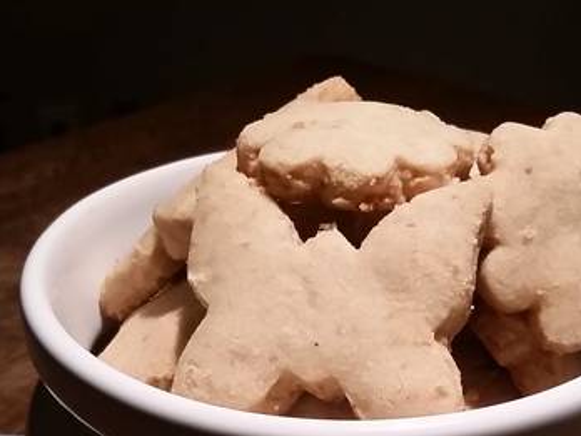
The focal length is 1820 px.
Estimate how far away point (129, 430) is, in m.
0.363
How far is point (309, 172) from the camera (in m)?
0.380
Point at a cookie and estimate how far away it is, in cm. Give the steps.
Pixel: (329, 304)
Edges: (209, 308), (469, 294)
Apparent span = √((469 - 209)² + (308 - 294)²) = 260 px
Physical span ≈ 5.4 cm
Depth = focal length · physical span / apparent span = 1820 · 5.4 / 260 = 37.8 cm
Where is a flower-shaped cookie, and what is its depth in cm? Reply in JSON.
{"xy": [571, 231], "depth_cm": 39.5}
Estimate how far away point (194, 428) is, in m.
0.353
